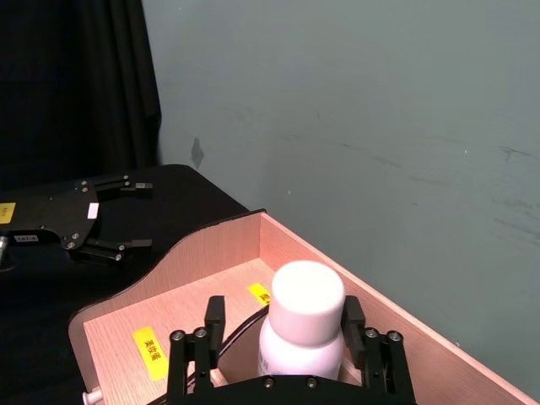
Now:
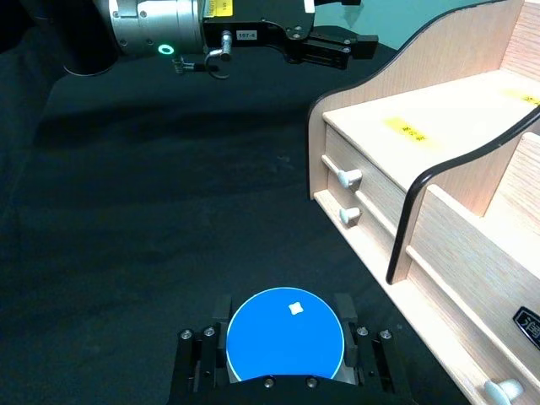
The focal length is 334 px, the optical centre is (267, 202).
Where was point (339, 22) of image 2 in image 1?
[188, 162]
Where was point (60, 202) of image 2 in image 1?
out of view
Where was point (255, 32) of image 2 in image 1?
[35, 236]
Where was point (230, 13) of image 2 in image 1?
[8, 221]
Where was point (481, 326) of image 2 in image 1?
out of view
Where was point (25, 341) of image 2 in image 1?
out of view
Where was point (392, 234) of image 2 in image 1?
out of view
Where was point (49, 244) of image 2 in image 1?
out of view
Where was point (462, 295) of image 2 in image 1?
out of view
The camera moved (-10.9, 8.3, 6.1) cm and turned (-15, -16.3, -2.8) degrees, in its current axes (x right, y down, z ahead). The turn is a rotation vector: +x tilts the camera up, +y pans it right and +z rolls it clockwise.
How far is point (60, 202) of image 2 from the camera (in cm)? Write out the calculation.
In image 1: out of view, so can't triangulate
Depth by eye: about 33.0 cm
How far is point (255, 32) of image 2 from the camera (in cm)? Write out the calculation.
In image 1: (35, 236)
Lens distortion: small
Corrected for the turn = (35, 236) rotated by (15, 16.3, 2.8) degrees = (155, 141)
Parallax in y = 141 - 32 = 109 px
Pixels from centre = 141 - 202 = -61 px
Depth = (focal length * move down - pixels from centre * move ahead) / parallax = (334 * 8.3 - (-61) * 6.1) / 109 = (2772.2 - (-372.1)) / 109 = 3144.3 / 109 = 28.8 cm
